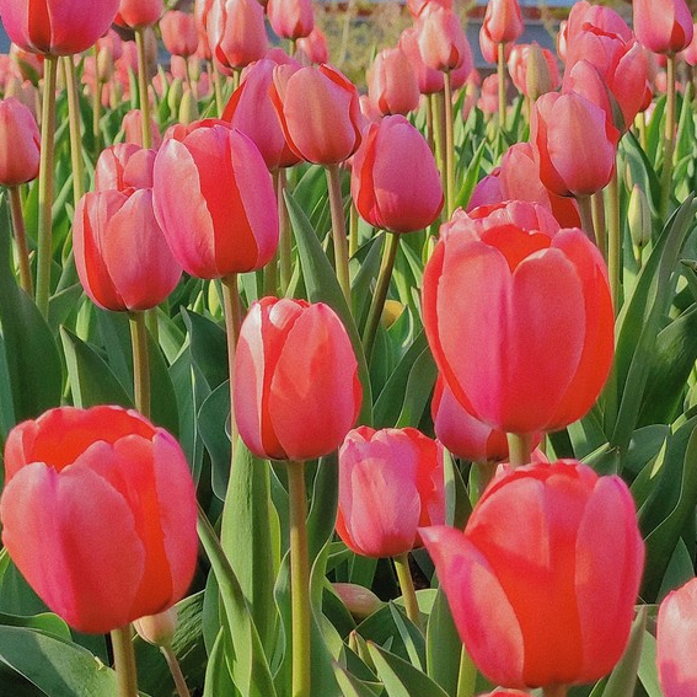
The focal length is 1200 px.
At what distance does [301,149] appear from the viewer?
1158 mm

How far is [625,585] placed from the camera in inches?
17.7

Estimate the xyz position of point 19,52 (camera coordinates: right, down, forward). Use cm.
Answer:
(-88, -79, 319)

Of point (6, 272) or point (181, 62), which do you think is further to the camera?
point (181, 62)

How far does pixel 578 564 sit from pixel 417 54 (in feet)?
5.83

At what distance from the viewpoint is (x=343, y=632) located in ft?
3.20

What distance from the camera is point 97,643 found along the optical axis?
1.04m

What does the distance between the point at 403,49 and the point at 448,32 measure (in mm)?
124

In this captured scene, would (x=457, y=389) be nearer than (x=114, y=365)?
Yes

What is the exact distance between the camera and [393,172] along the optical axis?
3.96 feet

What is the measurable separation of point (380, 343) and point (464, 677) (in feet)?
2.70

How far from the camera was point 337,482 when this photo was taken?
790 millimetres

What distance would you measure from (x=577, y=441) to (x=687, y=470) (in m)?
0.18

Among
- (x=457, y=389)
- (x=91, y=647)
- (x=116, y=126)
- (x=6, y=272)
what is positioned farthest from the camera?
(x=116, y=126)

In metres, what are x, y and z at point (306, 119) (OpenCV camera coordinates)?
(-0.04, -0.22, 1.15)

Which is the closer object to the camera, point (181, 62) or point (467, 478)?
point (467, 478)

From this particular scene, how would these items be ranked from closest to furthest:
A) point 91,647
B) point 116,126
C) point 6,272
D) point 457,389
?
point 457,389, point 91,647, point 6,272, point 116,126

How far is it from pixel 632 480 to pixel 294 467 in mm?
704

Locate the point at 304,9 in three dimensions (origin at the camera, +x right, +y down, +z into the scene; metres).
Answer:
(-0.08, -0.64, 2.28)

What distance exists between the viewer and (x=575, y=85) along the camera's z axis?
1.32m

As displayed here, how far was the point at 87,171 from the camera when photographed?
2438 millimetres

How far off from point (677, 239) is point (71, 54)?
68 cm

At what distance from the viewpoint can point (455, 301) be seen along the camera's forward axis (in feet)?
1.89
